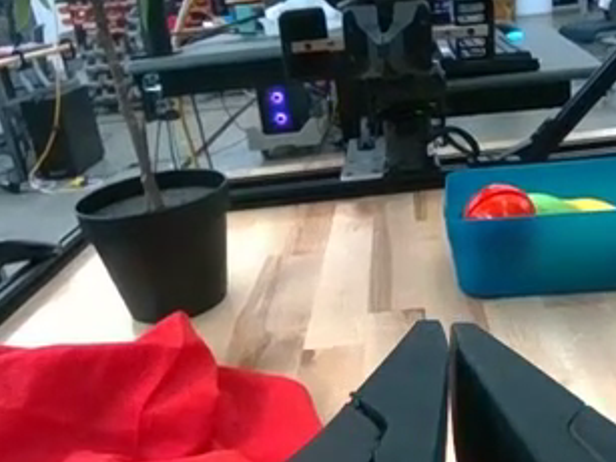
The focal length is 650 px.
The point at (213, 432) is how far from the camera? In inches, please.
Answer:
14.9 inches
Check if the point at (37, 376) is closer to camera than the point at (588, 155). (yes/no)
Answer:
yes
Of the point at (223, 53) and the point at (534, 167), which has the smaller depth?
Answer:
the point at (534, 167)
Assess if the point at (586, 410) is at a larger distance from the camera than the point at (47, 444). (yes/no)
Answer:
no
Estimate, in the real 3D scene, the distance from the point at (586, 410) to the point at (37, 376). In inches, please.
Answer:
13.8 inches
